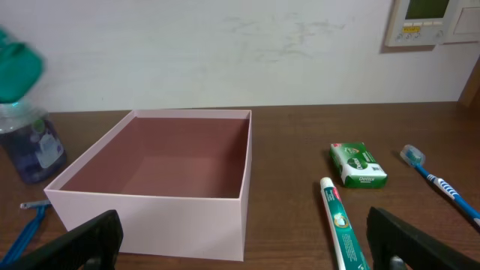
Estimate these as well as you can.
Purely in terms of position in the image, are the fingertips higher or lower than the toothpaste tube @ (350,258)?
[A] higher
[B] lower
A
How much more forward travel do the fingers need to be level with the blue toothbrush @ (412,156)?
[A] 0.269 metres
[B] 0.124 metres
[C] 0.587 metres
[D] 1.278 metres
A
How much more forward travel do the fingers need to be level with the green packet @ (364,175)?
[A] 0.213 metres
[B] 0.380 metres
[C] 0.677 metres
A
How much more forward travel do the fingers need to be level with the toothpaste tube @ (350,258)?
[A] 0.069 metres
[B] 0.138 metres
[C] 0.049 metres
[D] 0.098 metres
D
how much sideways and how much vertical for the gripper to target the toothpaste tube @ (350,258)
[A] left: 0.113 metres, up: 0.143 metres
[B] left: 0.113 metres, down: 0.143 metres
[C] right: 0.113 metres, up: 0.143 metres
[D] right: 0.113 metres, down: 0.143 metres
D
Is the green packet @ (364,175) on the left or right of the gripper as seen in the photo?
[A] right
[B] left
A
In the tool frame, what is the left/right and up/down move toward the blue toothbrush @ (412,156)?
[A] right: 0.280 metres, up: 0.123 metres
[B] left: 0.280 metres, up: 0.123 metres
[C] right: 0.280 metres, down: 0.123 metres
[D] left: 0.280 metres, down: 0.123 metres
C
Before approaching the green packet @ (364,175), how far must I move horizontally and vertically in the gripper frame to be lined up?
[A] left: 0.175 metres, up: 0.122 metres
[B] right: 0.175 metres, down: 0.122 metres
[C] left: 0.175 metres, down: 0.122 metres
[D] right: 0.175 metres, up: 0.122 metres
B
